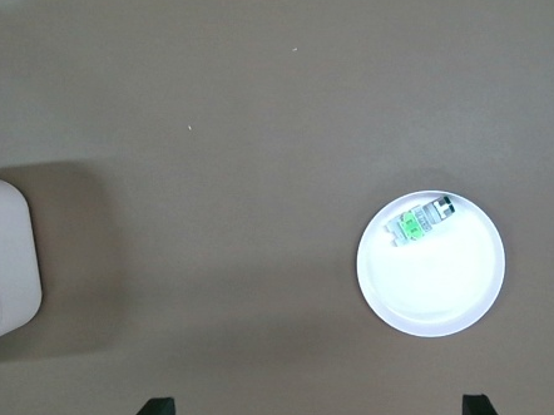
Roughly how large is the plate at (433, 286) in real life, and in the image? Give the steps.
Physical size ≈ 18.3 cm
Edge pixels: (357, 263), (504, 263)
Size in the image = 504 - 357 = 147 px
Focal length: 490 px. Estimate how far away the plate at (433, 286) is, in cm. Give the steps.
Distance = focal length * physical size / size in the image = 490 * 18.3 / 147 = 61.0 cm
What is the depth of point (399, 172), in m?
0.61
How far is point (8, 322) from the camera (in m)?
0.57
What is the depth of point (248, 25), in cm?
60.8
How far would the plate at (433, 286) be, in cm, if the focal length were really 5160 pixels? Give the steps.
Distance = focal length * physical size / size in the image = 5160 * 18.3 / 147 = 642.4 cm
